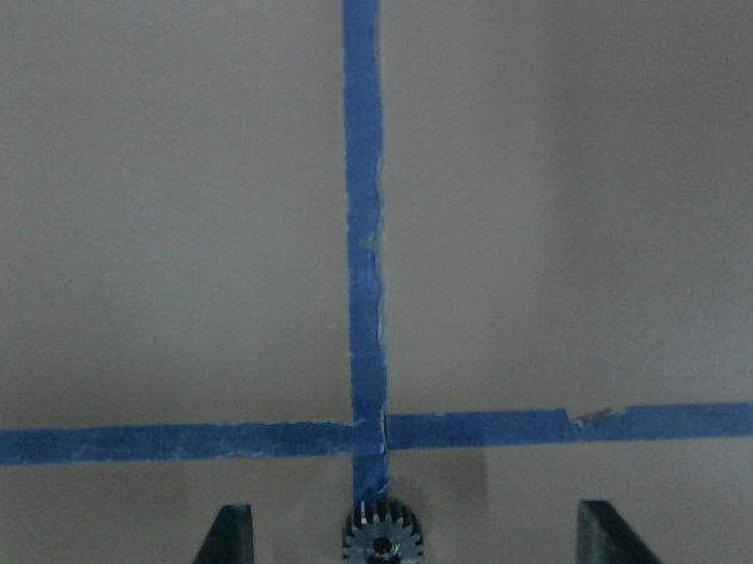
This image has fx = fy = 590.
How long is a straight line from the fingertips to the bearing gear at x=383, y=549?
0.011m, roughly.
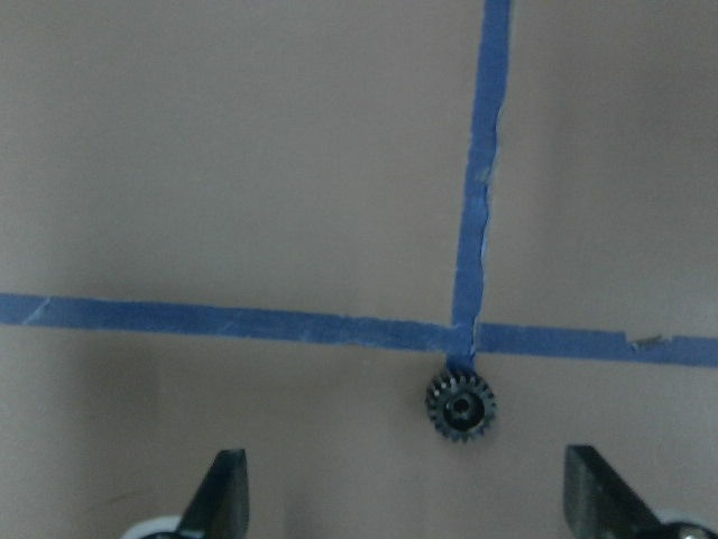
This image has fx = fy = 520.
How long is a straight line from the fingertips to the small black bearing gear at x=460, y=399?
0.028m, roughly.
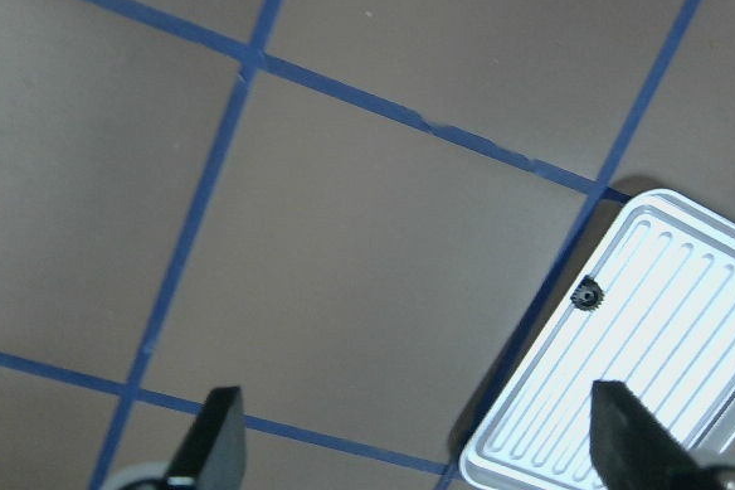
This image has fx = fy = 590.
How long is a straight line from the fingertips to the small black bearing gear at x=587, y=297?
0.266m, roughly.
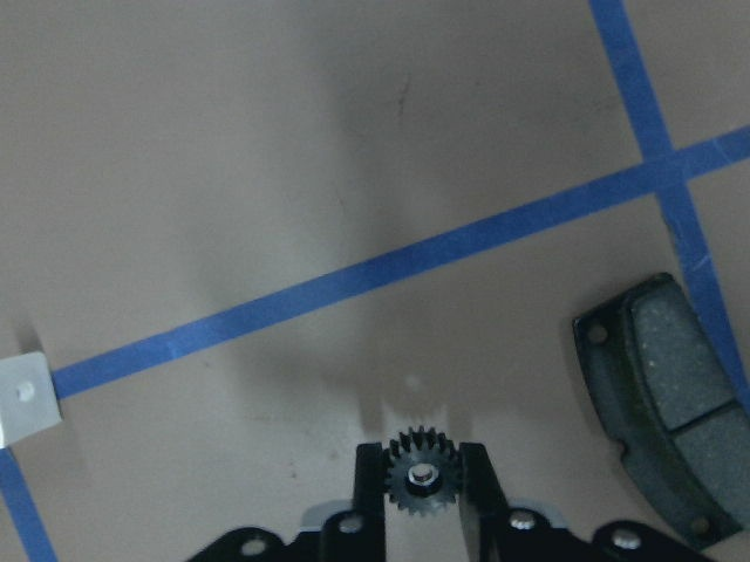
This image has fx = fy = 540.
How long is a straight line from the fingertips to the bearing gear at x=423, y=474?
0.007m, roughly.
